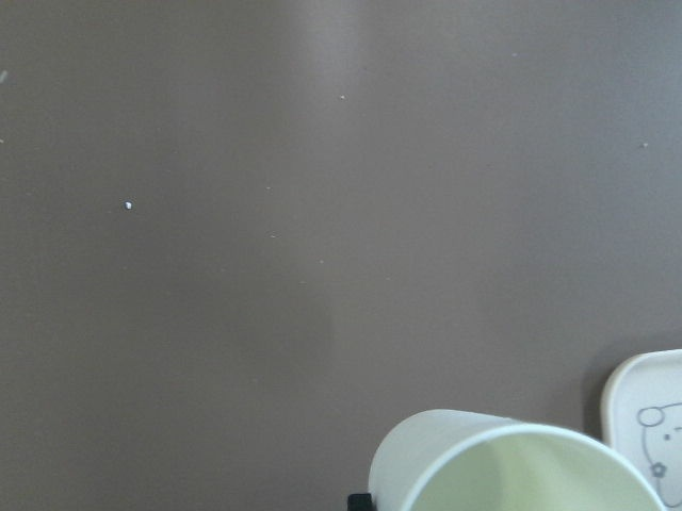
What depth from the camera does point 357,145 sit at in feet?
0.983

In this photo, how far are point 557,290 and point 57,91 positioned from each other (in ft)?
1.043

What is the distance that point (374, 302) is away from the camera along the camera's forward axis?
292 millimetres

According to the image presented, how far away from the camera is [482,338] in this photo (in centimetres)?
29.9

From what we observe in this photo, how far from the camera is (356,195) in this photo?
297 millimetres

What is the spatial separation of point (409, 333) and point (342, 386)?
5.0 centimetres

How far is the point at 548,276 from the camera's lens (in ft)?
1.014

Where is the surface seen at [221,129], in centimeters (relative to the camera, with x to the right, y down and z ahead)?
(-7.0, -7.5, 28.9)

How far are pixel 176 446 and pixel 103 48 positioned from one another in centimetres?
22.9

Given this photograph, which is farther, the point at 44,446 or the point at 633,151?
the point at 633,151

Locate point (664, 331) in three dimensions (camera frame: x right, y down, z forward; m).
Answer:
(0.207, 0.047, 0.317)

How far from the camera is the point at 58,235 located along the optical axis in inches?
10.69

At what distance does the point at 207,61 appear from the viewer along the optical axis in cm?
29.2

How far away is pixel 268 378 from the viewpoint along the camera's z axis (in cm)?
28.0

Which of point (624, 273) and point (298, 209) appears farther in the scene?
point (624, 273)

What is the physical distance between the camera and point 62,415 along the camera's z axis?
10.37 inches

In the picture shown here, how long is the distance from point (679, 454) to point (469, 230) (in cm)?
19.4

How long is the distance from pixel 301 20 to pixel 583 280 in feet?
0.781

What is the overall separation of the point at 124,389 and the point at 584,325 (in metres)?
0.274

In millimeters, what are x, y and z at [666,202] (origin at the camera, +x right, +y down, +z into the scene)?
(214, -37, 326)

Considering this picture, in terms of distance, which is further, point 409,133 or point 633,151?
point 633,151
